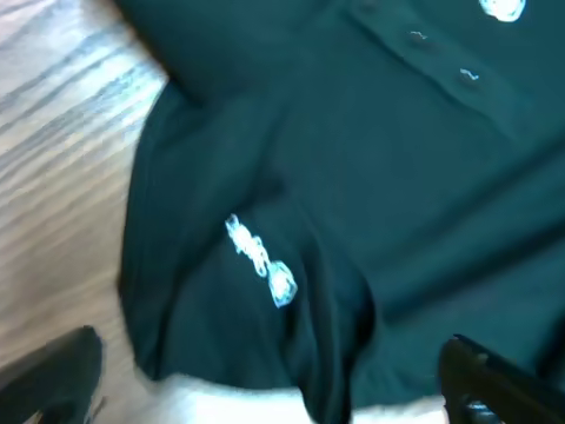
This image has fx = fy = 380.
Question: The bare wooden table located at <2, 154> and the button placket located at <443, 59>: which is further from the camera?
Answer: Looks like the button placket.

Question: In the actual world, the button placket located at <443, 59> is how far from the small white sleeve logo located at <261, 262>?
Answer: I get 15.9 centimeters.

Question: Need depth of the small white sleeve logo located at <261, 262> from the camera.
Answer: Looks like 19.6 centimeters.

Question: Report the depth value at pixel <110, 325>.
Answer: 19.3 centimeters, roughly.

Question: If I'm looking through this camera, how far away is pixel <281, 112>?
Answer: Approximately 20.3 centimeters.

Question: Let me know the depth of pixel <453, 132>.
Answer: Maybe 23.6 centimeters.

